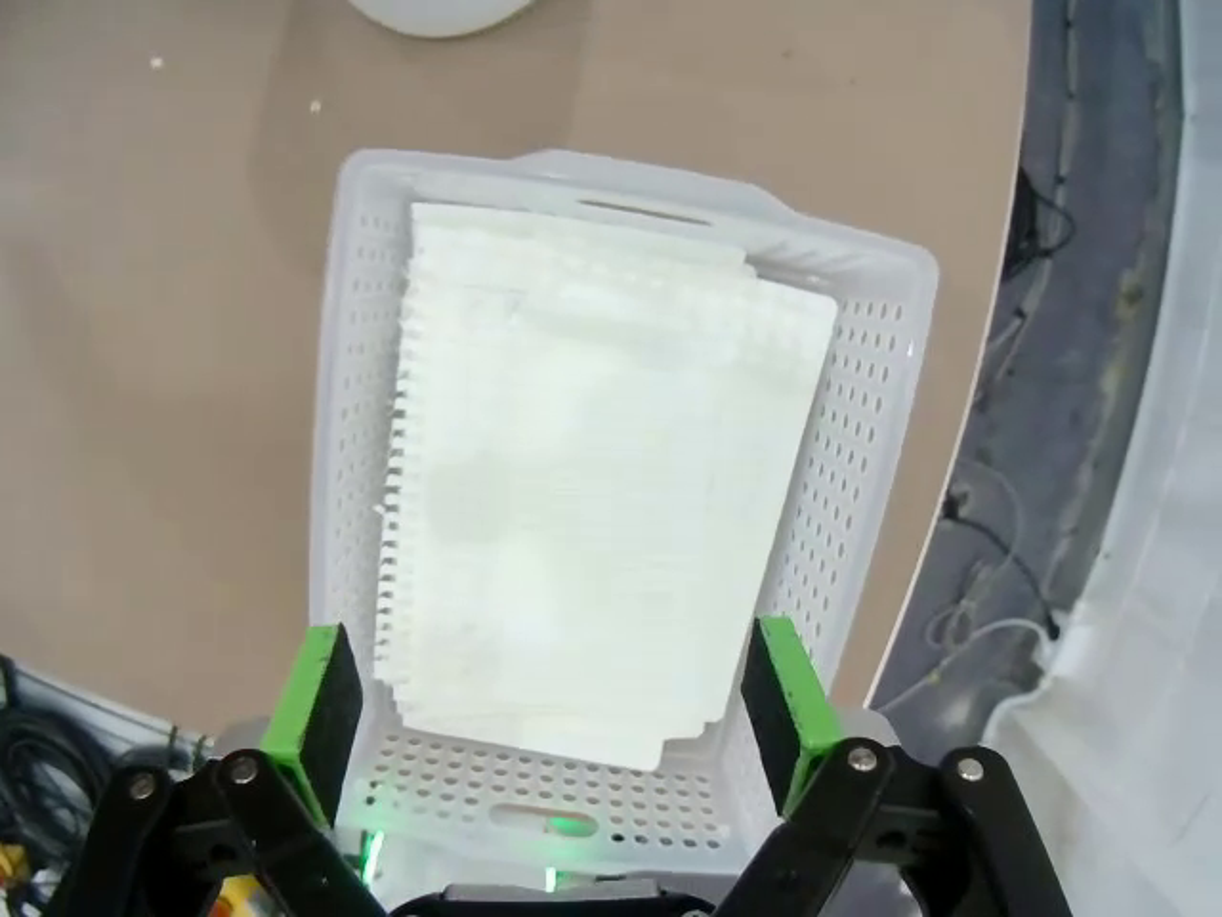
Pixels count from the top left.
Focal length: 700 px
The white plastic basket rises 3.0 in from the work surface.
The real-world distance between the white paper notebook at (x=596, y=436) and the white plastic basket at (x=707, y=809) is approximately 7.9 in.
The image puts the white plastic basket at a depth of 13.0 in.
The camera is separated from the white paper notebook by 12.0 in.
